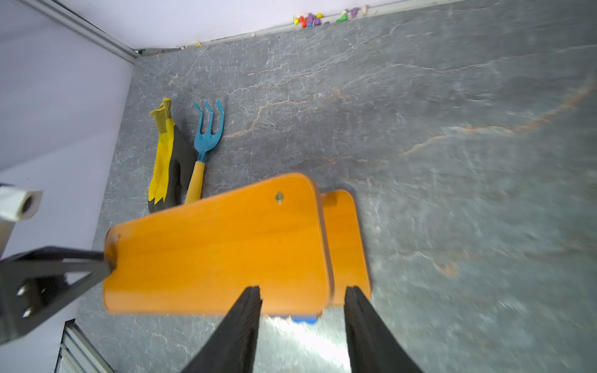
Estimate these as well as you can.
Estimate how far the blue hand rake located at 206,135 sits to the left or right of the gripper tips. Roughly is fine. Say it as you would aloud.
Left nineteen centimetres.
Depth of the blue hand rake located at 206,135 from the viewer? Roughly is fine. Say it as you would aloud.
Forty-two centimetres.
